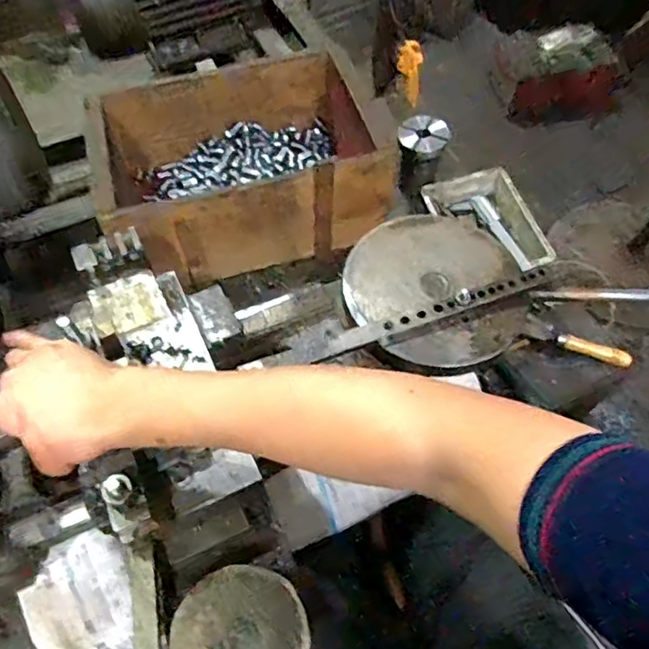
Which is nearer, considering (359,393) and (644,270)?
(359,393)

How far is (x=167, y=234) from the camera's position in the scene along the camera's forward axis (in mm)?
674

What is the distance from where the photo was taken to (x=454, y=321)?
568 millimetres

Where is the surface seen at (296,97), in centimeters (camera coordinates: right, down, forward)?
(-4.2, -33.5, 84.1)

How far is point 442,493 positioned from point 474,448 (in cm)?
4.0

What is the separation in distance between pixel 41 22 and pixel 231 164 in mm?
541

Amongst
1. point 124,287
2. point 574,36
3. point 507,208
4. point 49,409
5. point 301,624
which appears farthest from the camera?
point 574,36

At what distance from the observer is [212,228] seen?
2.266ft

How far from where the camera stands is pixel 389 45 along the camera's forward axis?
3.084ft

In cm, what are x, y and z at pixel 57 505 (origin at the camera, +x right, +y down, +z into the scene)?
(-24.3, 16.4, 50.6)

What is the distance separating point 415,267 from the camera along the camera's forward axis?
61.1cm

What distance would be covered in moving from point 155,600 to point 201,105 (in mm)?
671

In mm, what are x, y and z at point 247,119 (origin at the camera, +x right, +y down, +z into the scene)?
(-115, -305, 849)

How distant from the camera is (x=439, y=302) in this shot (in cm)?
57.2

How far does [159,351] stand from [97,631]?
309 mm

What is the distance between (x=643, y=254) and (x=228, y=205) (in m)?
1.44

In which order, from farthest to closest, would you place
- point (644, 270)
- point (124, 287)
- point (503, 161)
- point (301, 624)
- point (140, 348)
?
point (503, 161), point (644, 270), point (124, 287), point (140, 348), point (301, 624)

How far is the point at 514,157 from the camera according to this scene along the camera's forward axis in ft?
6.87

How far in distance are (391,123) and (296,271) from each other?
1.230 ft

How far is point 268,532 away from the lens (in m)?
0.46

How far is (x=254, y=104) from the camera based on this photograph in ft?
2.77

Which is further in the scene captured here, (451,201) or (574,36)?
(574,36)

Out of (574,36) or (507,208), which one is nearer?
(507,208)
